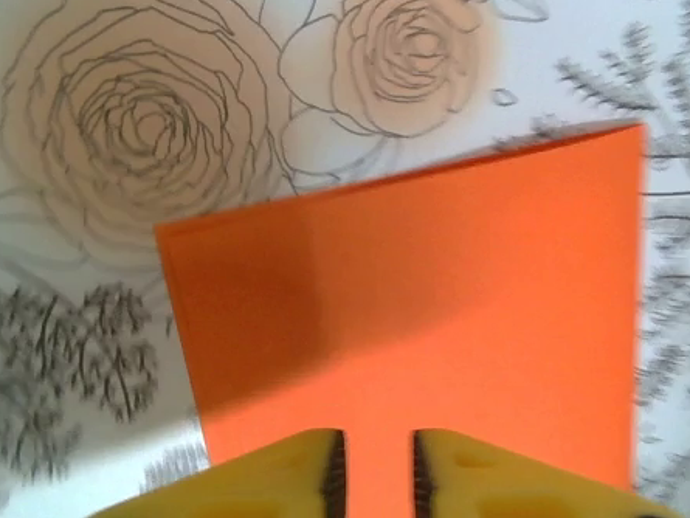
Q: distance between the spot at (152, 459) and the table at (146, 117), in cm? approx 5.7 cm
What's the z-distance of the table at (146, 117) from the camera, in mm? 87 mm from the camera.
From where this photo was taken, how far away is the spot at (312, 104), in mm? Approximately 95 mm.
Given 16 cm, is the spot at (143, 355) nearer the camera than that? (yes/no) Yes.
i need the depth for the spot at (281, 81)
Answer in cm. About 9.2 cm from the camera.
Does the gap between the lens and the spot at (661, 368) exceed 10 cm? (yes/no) Yes.
